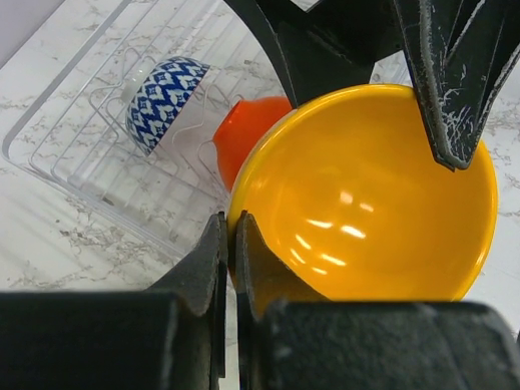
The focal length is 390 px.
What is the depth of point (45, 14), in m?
0.59
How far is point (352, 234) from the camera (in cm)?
18.7
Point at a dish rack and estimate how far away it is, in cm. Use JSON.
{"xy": [70, 141], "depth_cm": 49.5}
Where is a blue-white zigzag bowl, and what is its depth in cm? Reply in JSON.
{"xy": [166, 89], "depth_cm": 36.2}
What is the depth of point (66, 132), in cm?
50.2
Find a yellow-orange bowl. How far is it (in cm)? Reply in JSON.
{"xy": [345, 189], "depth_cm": 18.2}
